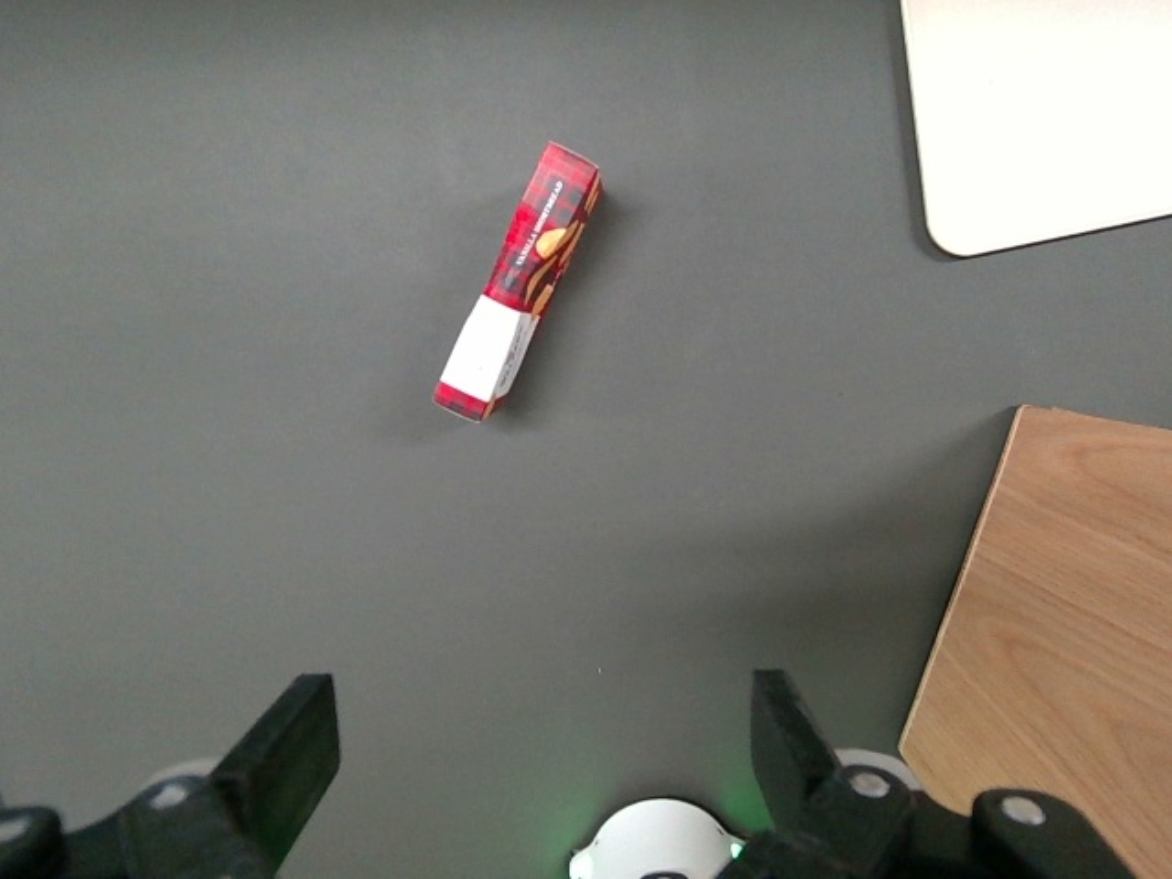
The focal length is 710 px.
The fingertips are 19.0in off the table.
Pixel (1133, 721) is 8.4in above the table.
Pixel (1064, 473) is 3.0in above the table.
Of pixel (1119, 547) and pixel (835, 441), pixel (835, 441) is lower.
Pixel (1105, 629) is 6.7in above the table.
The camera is 24.9in above the table.
